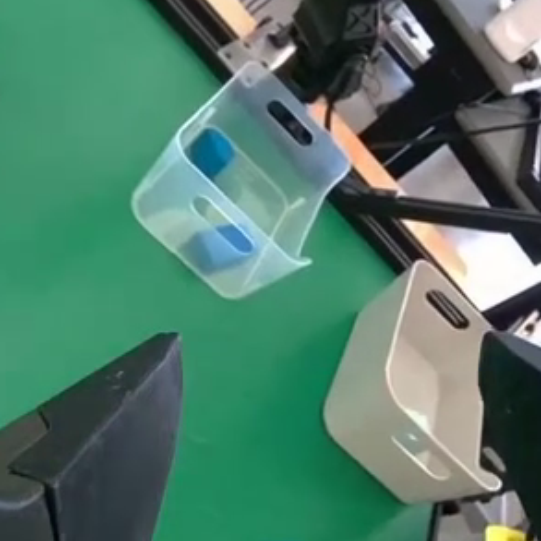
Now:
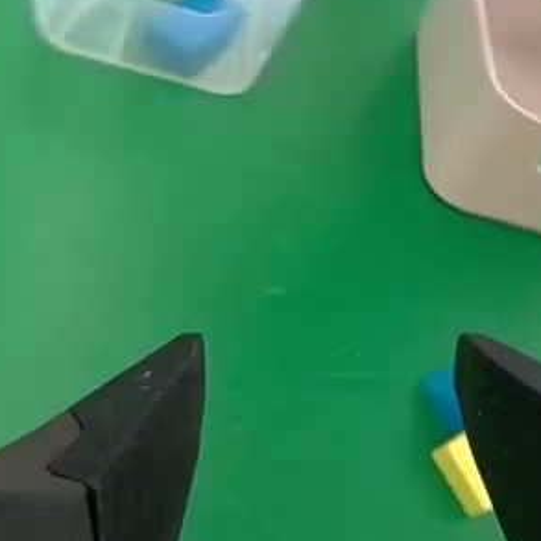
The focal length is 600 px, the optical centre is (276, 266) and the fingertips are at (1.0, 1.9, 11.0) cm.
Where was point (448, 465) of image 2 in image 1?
out of view
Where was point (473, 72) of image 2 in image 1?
[378, 361]
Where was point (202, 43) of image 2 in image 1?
[224, 260]
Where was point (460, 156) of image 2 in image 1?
[349, 408]
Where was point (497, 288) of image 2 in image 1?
[338, 508]
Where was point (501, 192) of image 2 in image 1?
[364, 444]
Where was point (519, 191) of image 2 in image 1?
[377, 448]
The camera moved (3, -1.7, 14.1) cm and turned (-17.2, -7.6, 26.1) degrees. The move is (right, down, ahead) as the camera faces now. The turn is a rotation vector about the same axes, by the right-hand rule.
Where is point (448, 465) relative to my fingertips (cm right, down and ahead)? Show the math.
Match in image 1: out of view, so can't triangulate
Depth by eye: about 26.4 cm
Right of the camera = (x - centre x) * depth / focal length = (448 - 276) * 26.4 / 600 = 7.6 cm
Down from the camera = (y - centre y) * depth / focal length = (465 - 266) * 26.4 / 600 = 8.8 cm
From the fingertips = (right, down, depth) - fingertips = (7.6, 8.8, 26.4) - (1.0, 1.9, 11.0) = (6.6, 6.9, 15.4) cm
Between the fingers? no
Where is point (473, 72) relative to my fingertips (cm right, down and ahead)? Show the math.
Match in image 1: (378, 361)
Lens distortion: small
Corrected for the turn = (378, 361) rotated by (17.2, 7.6, -26.1) degrees = (453, 110)
Disparity in y = 110 - 72 = 38 px
Pixels from centre = 110 - 266 = -156 px
Depth = (focal length * move down - pixels from centre * move ahead) / disparity = (600 * (-1.7) - (-156) * 14.1) / 38 = (-1020 - (-2199.6)) / 38 = 1179.6 / 38 = 31.0 cm
Right of the camera = (x - centre x) * depth / focal length = (473 - 276) * 31.0 / 600 = 10.2 cm
Down from the camera = (y - centre y) * depth / focal length = (72 - 266) * 31.0 / 600 = -10.0 cm
From the fingertips = (right, down, depth) - fingertips = (10.2, -10.0, 31.0) - (1.0, 1.9, 11.0) = (9.2, -11.9, 20.0) cm
Between the fingers? no
